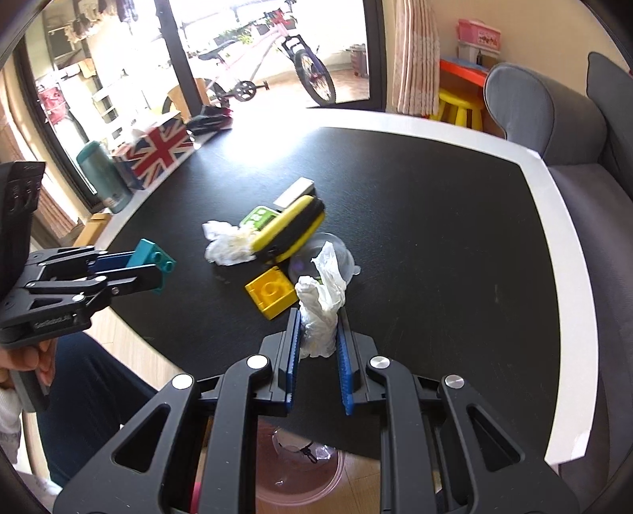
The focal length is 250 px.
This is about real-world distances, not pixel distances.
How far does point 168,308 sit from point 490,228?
0.38 meters

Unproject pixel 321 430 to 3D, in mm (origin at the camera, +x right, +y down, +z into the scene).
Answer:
(4, 129, 149)

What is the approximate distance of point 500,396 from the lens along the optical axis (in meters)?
0.14

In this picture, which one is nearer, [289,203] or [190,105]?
[289,203]

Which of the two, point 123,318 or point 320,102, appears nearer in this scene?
point 123,318

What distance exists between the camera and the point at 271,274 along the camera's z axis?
0.21 meters

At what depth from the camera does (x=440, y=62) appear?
0.83 meters

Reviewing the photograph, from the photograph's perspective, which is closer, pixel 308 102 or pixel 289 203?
pixel 289 203

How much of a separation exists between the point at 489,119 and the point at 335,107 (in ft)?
3.17

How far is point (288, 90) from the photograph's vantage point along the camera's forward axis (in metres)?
1.70

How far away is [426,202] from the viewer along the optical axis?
26.9 centimetres

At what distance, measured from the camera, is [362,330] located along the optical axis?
19.4 cm

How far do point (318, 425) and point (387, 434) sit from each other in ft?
0.42

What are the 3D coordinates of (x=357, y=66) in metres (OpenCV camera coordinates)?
(0.415, -1.927, 1.917)

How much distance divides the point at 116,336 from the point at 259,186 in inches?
37.32

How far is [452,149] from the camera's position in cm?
33.5

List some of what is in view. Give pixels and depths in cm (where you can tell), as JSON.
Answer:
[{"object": "crumpled white tissue", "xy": [322, 312], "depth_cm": 10.3}, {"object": "teal brick", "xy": [152, 258], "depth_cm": 15.4}, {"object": "black table", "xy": [435, 236], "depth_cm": 23.9}, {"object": "pinkish bin", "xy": [299, 467], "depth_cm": 43.0}, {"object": "clear plastic lid", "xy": [303, 264]}]

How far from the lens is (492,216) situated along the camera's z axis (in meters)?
0.24
